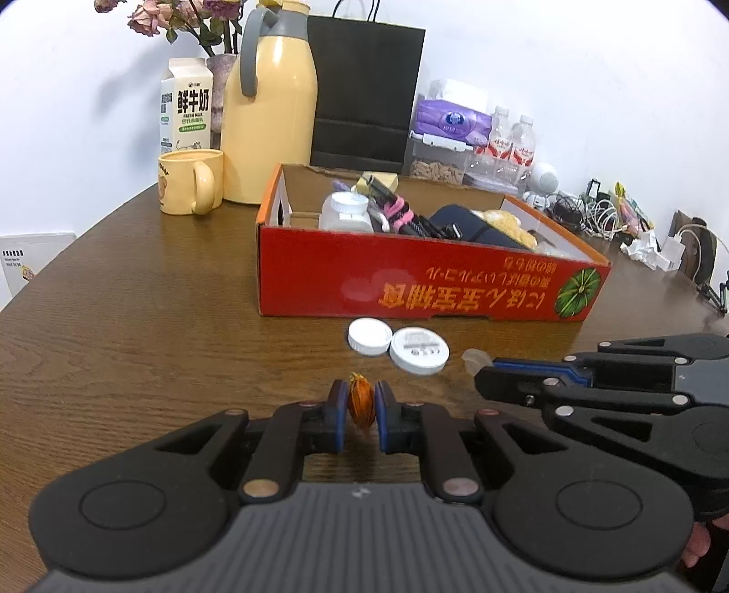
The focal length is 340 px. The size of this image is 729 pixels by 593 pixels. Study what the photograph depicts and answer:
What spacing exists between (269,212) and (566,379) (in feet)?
0.706

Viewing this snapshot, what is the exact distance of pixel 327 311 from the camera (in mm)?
247

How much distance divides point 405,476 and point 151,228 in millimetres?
387

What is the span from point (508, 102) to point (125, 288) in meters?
0.786

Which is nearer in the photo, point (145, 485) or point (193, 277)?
point (145, 485)

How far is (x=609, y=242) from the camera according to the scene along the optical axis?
2.222 ft

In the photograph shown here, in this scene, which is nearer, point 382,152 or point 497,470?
point 497,470

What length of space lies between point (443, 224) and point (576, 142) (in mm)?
652

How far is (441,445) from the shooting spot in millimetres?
77

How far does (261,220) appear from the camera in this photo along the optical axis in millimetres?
209

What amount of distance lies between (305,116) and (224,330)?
1.145ft

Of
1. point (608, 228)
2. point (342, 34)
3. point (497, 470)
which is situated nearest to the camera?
point (497, 470)

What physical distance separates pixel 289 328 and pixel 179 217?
0.275 meters

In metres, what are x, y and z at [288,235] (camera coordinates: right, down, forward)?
(-0.046, -0.043, 0.207)

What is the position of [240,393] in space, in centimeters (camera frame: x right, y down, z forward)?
(-6.9, 5.1, 18.1)

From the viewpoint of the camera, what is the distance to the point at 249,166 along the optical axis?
42.2cm

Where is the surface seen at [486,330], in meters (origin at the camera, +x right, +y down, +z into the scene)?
(0.103, 0.022, 0.268)

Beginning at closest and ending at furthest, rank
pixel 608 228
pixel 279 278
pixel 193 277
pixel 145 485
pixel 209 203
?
1. pixel 145 485
2. pixel 279 278
3. pixel 193 277
4. pixel 209 203
5. pixel 608 228

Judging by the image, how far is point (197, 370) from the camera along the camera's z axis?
0.188 metres

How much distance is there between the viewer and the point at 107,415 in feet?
0.474

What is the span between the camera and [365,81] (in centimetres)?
49.6

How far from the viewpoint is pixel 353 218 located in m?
0.254

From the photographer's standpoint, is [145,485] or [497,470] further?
[497,470]
